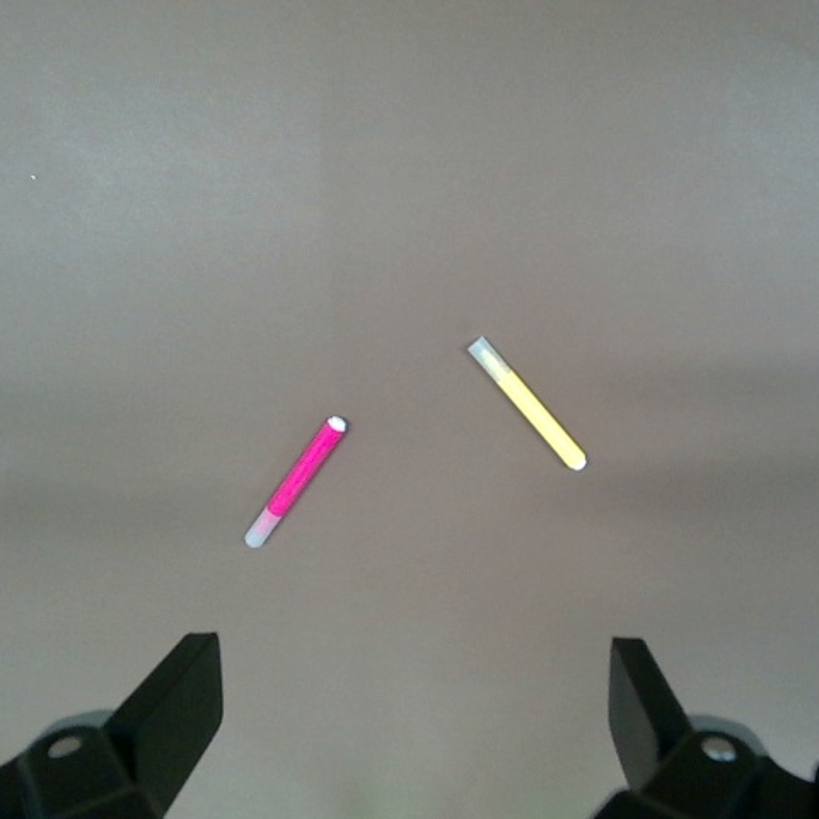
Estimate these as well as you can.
Query: If the yellow pen at pixel (526, 403) is to end up where the magenta pen at pixel (296, 482) is now, must it go right or left in the camera view?
Result: left
Query: If this image had been mistakenly mirrored left-to-right, on which side of the magenta pen at pixel (296, 482) would the yellow pen at pixel (526, 403) appear, right or left?
Result: left
